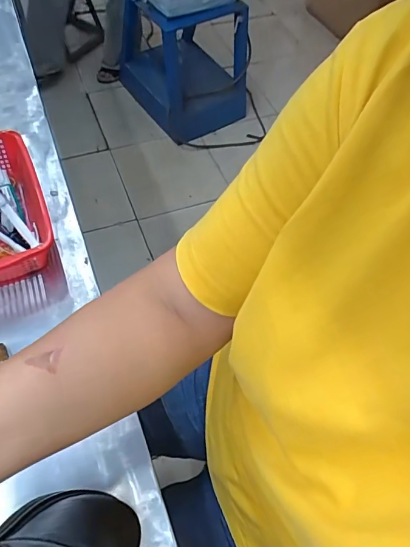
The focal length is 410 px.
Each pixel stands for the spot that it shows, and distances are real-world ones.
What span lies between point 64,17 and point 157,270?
7.132 feet

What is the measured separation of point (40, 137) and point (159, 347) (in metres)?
0.505

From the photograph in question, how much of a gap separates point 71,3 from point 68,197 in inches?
73.17

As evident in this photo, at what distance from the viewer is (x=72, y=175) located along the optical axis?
162.4cm

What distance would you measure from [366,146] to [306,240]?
0.169 feet

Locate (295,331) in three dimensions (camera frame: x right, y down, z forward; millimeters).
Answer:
(48, 31, 227)

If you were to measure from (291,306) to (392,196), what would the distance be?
7.3cm

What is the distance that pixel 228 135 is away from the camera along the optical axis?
1.838 meters

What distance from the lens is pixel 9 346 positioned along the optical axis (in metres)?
0.466

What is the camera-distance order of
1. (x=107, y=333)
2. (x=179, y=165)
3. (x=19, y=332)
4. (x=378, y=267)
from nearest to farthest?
1. (x=378, y=267)
2. (x=107, y=333)
3. (x=19, y=332)
4. (x=179, y=165)

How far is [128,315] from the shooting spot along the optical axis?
11.08 inches

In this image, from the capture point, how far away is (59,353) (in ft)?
0.815

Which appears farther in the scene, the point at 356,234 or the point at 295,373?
the point at 295,373

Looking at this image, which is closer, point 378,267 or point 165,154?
point 378,267

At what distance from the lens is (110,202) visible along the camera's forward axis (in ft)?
5.107

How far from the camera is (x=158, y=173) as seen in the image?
165.7cm

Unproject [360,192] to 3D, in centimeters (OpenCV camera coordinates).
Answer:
(7.4, -3.9, 20.1)

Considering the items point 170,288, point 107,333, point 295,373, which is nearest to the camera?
point 295,373

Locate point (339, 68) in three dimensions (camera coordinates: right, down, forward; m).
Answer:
(0.069, -0.105, 0.215)

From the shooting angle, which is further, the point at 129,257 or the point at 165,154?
the point at 165,154

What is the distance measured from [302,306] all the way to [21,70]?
2.447 ft

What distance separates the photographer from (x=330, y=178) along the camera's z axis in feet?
0.669

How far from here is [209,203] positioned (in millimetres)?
1651
